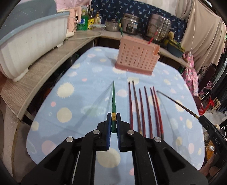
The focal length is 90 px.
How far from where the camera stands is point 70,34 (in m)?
0.45

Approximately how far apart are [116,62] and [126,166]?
41.6cm

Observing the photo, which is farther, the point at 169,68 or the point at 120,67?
the point at 169,68

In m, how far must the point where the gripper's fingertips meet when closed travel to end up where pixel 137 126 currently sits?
0.13

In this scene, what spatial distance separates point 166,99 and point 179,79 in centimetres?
27.7

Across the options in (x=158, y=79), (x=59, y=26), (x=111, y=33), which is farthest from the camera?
(x=111, y=33)

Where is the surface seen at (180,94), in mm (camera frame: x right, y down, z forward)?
(335, 10, 348)

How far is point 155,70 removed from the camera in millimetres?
448

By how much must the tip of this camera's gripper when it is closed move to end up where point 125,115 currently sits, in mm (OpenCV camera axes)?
(33, 30, 113)

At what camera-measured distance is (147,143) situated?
6.3cm

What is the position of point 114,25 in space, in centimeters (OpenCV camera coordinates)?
(1.0, -73.6, 76.4)

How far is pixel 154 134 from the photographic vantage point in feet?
0.70

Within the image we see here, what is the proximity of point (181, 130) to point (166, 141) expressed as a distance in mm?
93

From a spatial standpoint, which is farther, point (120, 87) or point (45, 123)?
point (120, 87)

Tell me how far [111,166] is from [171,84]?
1.463ft

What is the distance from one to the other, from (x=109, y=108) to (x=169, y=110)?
0.22 m

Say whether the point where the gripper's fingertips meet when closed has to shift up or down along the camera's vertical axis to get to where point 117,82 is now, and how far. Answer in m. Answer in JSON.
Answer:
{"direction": "up", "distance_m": 0.073}

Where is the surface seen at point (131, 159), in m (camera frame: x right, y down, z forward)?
(0.042, 0.163, 0.162)

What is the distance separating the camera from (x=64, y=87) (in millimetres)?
268

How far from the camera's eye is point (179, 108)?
28.7cm

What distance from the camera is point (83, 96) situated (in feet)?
0.85

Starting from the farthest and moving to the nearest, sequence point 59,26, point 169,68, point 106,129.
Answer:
point 169,68 → point 59,26 → point 106,129

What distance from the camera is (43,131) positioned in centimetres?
16.1

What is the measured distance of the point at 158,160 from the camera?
0.04 meters

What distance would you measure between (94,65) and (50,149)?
1.175 ft

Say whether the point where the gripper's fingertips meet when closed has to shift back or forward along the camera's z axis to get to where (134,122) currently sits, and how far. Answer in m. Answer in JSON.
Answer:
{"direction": "forward", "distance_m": 0.102}

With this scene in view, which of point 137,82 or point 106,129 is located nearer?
point 106,129
